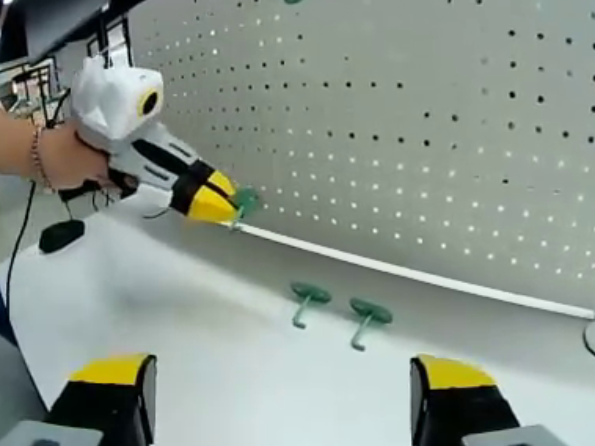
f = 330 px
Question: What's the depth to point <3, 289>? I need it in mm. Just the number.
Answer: 368

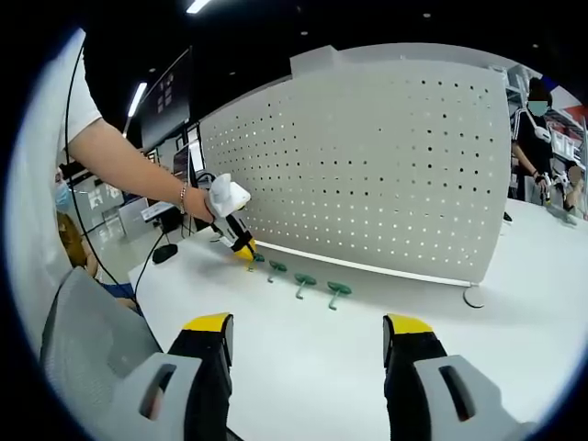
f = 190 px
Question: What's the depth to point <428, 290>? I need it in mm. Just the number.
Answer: 277

